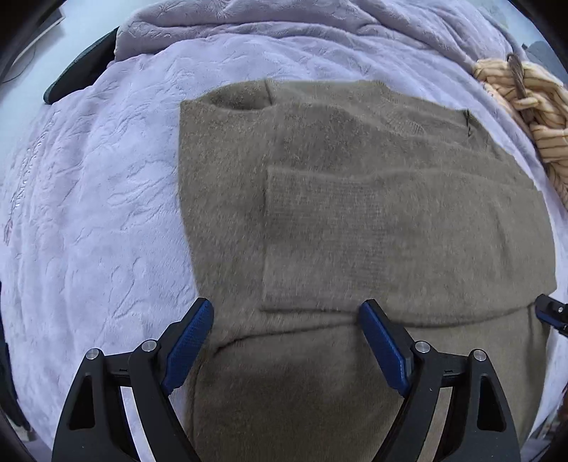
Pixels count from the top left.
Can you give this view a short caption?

Partly folded taupe garment on pale lilac bedding

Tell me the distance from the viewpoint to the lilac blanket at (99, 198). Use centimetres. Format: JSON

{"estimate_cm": 12.7}

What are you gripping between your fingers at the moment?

Nothing is gripped; the fingers are spread apart.

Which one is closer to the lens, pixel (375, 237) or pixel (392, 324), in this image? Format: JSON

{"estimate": "pixel (392, 324)"}

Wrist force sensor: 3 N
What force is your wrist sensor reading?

3 N

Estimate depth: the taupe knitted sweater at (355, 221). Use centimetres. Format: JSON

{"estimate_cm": 12.0}

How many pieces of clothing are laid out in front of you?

There is one piece of clothing.

